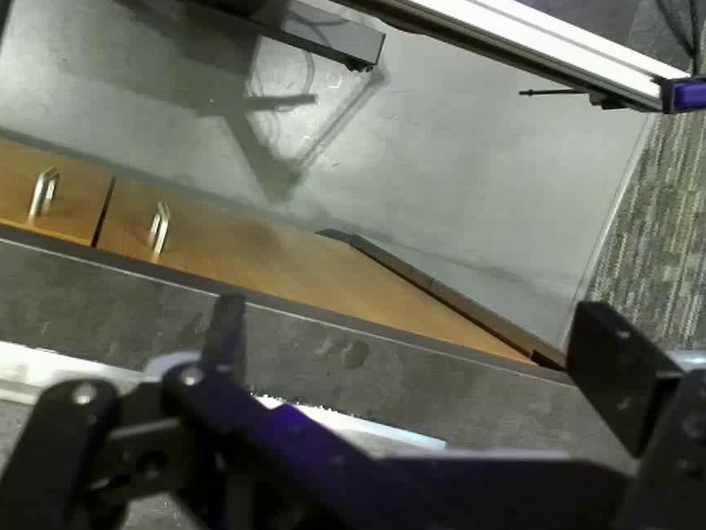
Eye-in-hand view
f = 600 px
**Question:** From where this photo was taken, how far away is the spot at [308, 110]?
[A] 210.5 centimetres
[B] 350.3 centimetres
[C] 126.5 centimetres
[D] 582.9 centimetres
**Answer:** C

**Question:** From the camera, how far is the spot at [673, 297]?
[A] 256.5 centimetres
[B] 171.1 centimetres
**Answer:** B

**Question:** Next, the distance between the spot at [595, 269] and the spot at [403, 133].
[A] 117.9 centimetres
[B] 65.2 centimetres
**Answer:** B

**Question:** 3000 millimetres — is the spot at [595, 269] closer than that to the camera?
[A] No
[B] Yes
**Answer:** B

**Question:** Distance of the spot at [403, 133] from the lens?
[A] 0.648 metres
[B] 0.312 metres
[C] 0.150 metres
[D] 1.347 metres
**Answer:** D

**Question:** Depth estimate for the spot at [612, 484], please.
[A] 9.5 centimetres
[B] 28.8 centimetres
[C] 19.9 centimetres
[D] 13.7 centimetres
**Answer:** A

